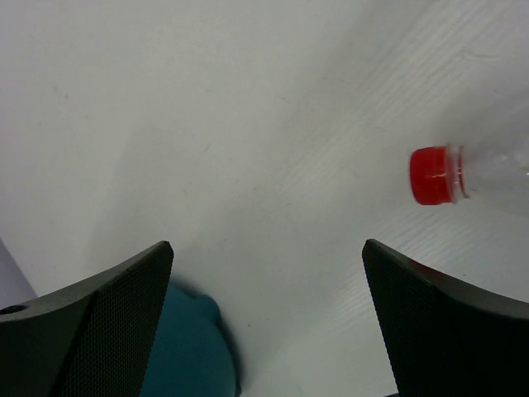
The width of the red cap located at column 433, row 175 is 2 cm.
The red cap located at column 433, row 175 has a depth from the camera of 17 cm.
